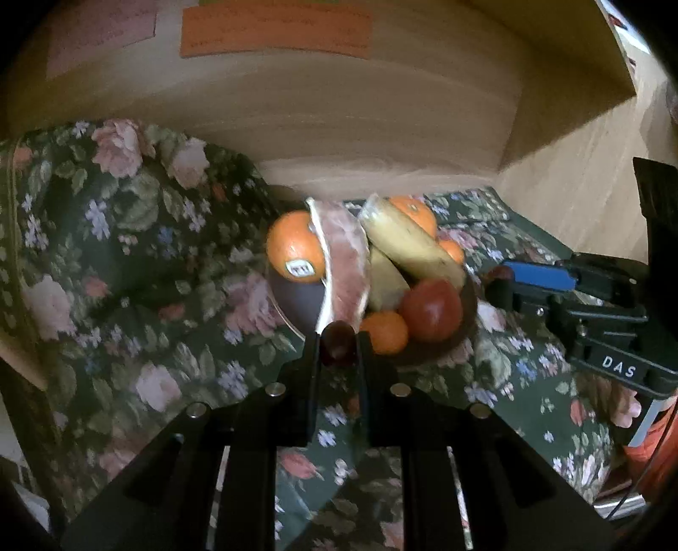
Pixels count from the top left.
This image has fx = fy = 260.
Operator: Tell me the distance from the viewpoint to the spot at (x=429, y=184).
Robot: Around 0.38 m.
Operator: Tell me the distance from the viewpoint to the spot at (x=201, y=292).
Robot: Around 0.19 m.
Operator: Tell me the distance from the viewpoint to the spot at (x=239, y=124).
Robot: Around 0.23 m.
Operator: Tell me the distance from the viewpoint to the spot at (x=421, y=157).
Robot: Around 0.34 m.
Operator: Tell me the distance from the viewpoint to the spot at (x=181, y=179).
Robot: Around 0.17 m.
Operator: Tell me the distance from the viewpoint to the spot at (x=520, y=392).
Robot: Around 0.16 m.
